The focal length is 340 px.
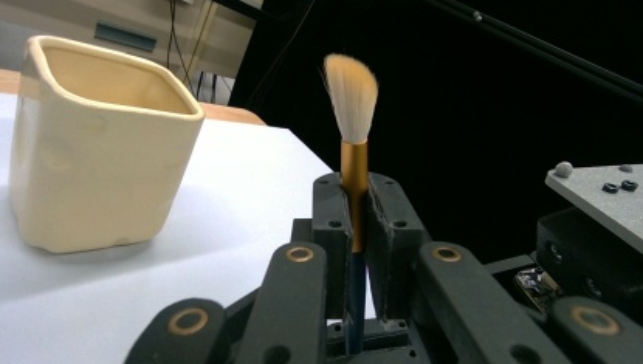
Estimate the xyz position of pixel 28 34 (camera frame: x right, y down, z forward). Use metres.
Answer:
(-1.477, -0.743, 1.678)

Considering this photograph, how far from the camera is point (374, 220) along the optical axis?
0.300 ft

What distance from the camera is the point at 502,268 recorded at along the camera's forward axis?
0.540 ft

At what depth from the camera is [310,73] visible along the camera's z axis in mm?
1520

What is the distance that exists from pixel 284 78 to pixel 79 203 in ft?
4.400

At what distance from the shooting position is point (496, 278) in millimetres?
163

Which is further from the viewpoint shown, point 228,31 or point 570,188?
point 228,31

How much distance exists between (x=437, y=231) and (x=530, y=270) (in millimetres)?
1063

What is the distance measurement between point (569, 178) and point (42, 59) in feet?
0.823

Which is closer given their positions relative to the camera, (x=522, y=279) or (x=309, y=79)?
(x=522, y=279)

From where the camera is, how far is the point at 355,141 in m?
0.096

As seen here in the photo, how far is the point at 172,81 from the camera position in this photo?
0.768ft

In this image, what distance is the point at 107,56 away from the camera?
0.717ft

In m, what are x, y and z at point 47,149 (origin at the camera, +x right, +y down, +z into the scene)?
(-0.137, -0.016, 0.165)

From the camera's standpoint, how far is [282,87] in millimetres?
1468

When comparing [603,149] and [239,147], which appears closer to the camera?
[239,147]

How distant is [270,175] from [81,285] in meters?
0.251

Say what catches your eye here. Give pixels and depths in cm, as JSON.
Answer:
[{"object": "small brush", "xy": [352, 127], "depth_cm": 9.5}]
